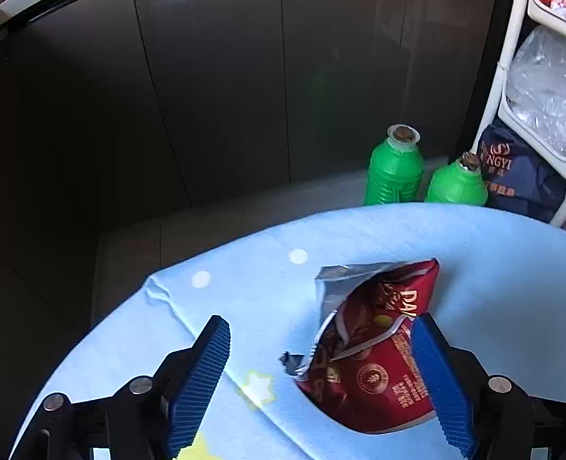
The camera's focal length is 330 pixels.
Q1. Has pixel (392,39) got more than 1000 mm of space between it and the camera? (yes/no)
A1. No.

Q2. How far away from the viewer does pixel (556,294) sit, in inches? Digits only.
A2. 5.8

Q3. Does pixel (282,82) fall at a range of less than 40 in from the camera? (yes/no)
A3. Yes.

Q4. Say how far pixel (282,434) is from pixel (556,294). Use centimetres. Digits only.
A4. 18.2

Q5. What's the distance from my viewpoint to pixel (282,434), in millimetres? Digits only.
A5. 124

